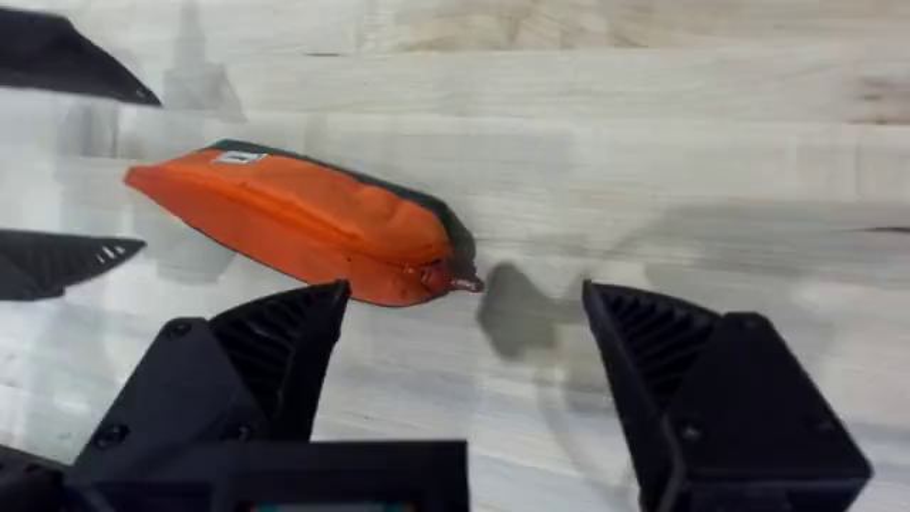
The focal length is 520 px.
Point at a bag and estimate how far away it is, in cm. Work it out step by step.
Pixel: (317, 219)
Edges: (151, 166), (473, 274)
Span in the image = √((473 − 151)² + (274 − 166)²) = 340 px
Actual span ≈ 22.0 cm
Distance = focal length × actual span / span in the image = 520 × 22.0 / 340 = 33.6 cm
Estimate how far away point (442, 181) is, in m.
0.375
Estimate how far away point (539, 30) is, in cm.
35.4
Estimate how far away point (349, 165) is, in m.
0.398
